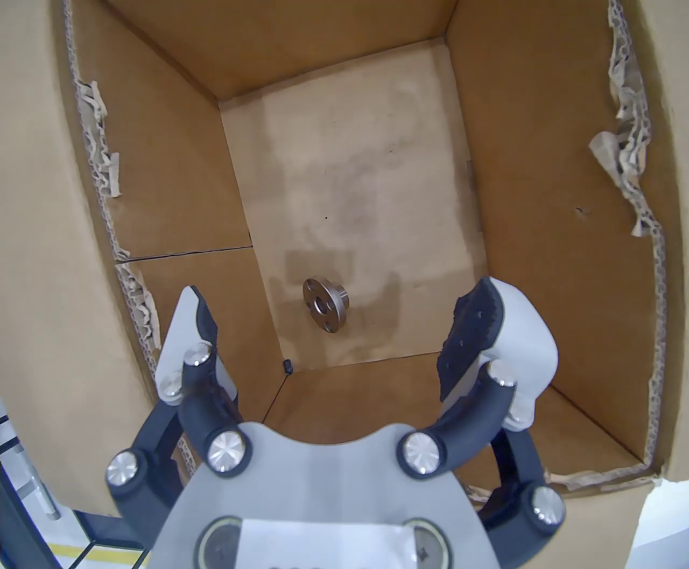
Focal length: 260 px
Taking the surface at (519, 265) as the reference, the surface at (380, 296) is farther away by 0.07 m.
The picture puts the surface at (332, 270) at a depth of 0.26 m.
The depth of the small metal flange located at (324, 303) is 0.23 m.
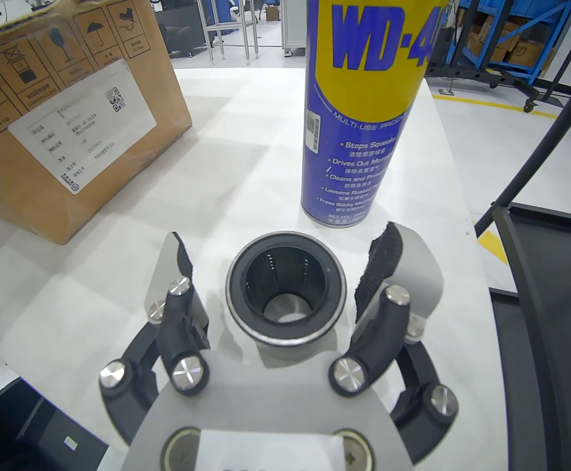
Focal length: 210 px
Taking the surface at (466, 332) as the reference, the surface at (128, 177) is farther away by 0.12 m.
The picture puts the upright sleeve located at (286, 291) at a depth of 0.15 m.
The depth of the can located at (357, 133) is 0.12 m.
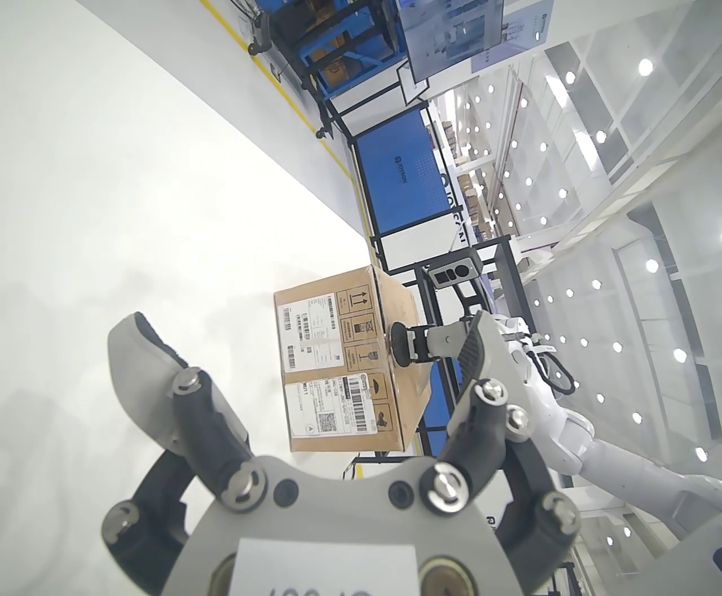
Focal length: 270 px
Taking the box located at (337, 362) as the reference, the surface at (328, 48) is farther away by 2.10 m.
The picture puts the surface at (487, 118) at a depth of 4.74 m.
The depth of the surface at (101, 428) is 0.19 m.
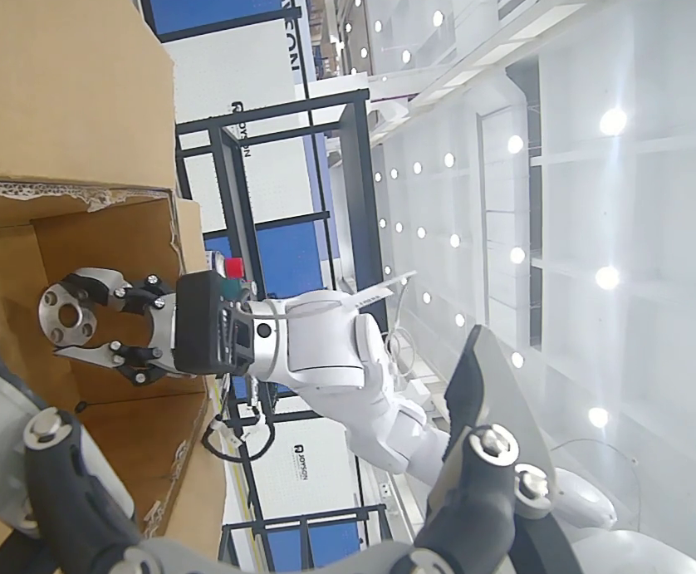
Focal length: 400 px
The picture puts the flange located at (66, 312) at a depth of 0.29 m.
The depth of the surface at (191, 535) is 0.29 m.
